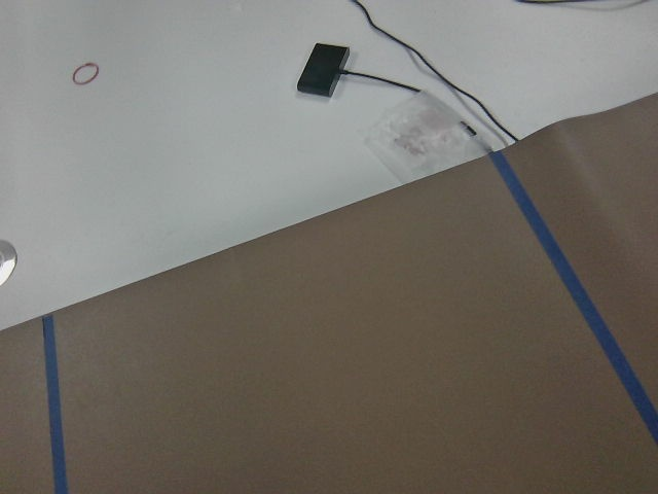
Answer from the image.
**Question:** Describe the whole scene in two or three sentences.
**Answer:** A plain brown sheet with two blue tape strips covers the lower part of the view, and a white surface lies beyond it. On the white surface are a small dark box with a cable, a clear plastic bag, dark cords and a thin red loop. Part of a round, silvery object shows at the left edge.

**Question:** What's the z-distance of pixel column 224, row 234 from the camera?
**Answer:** ~52.2 cm.

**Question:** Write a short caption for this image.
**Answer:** A brown sheet with blue tape lies beside a few small items on a white surface.

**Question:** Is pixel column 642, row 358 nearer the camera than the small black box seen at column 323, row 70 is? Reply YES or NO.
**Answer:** YES.

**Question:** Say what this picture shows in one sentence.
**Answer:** A white surface holds a small dark box with a cable, a clear plastic bag and a red loop, next to a large brown sheet marked with two strips of blue tape.

